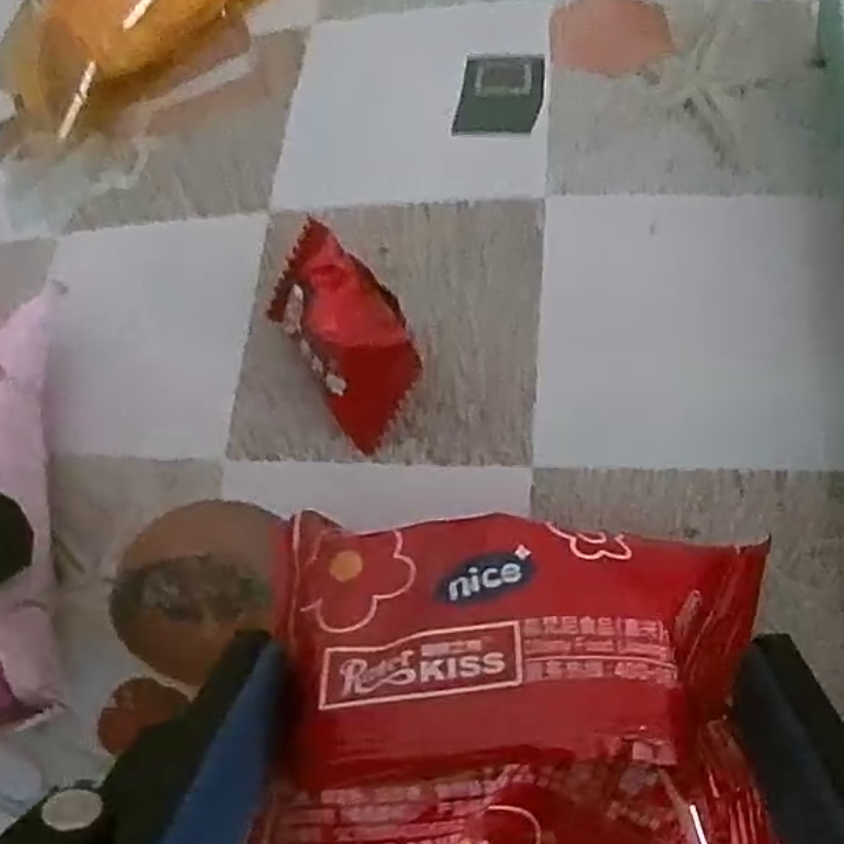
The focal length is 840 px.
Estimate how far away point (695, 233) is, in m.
0.172
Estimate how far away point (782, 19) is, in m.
0.187
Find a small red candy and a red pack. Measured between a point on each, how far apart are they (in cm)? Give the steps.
Small red candy: at (331, 303), depth ≈ 15.9 cm
Red pack: at (513, 695), depth ≈ 10.6 cm
Difference across the image ≈ 6.8 cm
Depth difference = 15.9 - 10.6 = 5.3 cm
Straight-line distance = √(difference across the image² + depth difference²) = √(6.8² + 5.3²) = 8.6 cm
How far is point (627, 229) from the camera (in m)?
0.175
